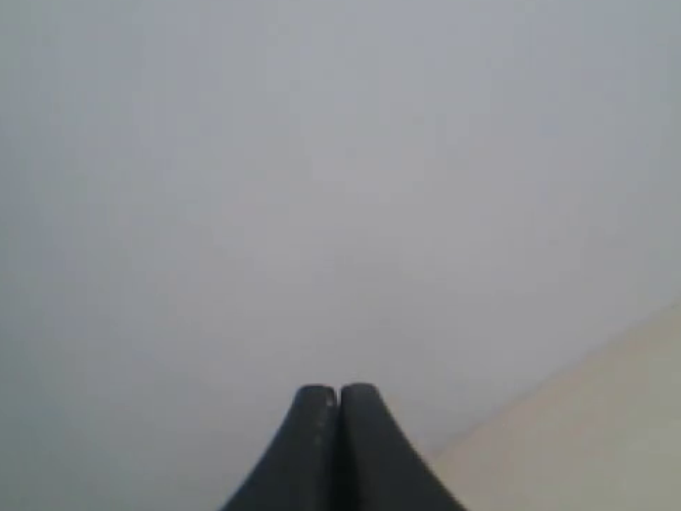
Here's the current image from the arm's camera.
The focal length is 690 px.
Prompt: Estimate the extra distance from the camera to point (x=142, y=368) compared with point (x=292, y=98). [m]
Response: 0.097 m

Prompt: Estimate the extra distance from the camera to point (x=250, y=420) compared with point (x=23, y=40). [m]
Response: 0.112 m

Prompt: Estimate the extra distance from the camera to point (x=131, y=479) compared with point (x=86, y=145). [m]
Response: 0.113 m

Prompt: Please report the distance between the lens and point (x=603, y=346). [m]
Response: 0.665 m

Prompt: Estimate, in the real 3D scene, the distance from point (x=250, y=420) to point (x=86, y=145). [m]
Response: 0.320 m

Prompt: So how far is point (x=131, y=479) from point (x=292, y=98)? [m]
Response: 0.447 m

